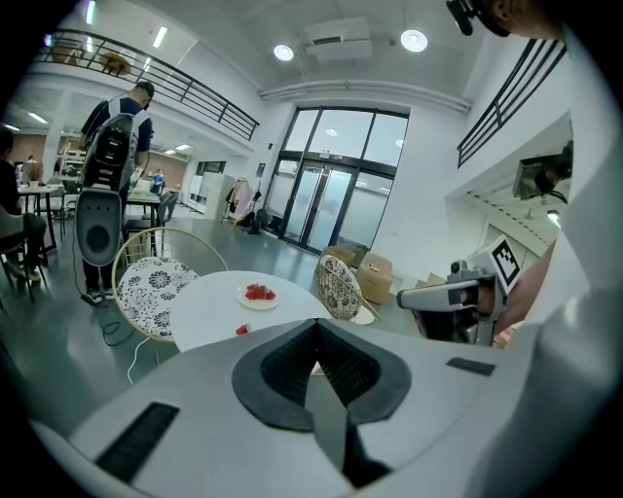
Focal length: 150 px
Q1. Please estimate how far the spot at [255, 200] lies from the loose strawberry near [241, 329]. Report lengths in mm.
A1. Estimated: 4213 millimeters.

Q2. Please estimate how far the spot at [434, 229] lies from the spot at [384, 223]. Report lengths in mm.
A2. Estimated: 1114 millimeters.

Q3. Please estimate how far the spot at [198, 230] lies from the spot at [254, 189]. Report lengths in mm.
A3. Estimated: 2007 millimeters.

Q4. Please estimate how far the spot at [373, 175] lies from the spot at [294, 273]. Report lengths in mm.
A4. Estimated: 3047 millimeters.

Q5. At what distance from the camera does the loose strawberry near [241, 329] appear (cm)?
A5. Close to 30.0 centimeters.

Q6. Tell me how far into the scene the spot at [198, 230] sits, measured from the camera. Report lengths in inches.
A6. I'd say 122.1 inches.

